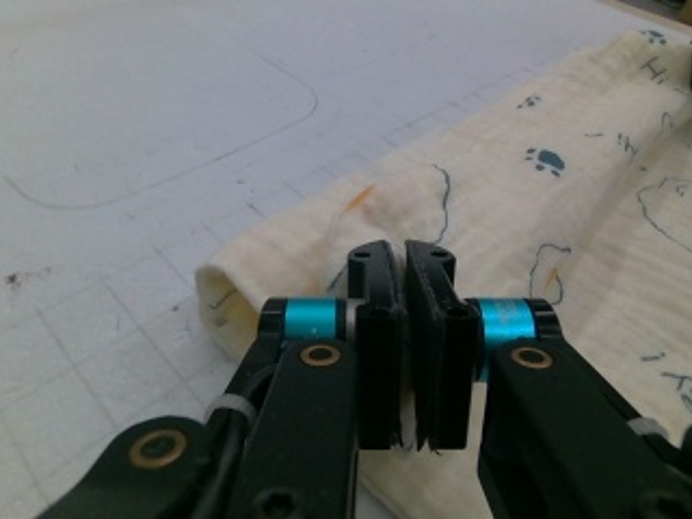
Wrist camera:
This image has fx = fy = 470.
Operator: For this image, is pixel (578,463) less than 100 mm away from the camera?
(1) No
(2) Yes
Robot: (2)
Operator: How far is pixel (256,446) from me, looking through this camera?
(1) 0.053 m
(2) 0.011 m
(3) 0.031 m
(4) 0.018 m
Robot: (1)
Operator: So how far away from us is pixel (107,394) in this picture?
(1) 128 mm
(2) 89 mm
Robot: (1)
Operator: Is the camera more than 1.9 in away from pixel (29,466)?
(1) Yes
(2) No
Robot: (1)
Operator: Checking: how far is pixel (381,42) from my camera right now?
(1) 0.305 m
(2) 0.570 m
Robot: (1)
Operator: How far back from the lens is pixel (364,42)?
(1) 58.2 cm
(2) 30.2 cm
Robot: (2)
